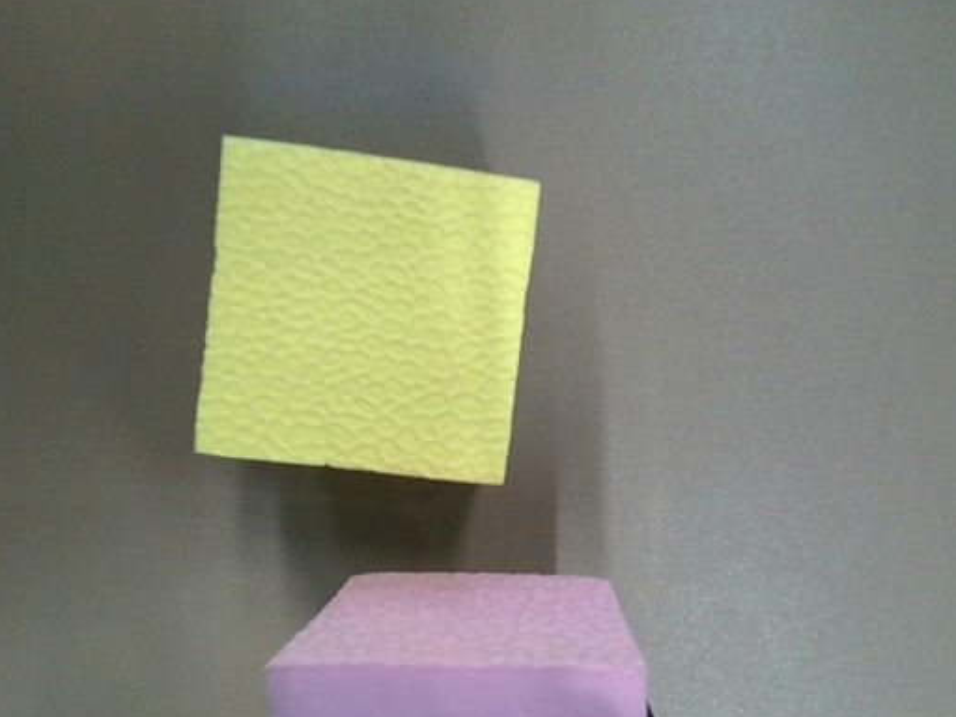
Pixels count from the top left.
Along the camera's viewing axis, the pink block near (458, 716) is 4in out.
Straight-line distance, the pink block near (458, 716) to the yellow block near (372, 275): 3in.
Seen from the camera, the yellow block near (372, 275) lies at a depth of 6in.
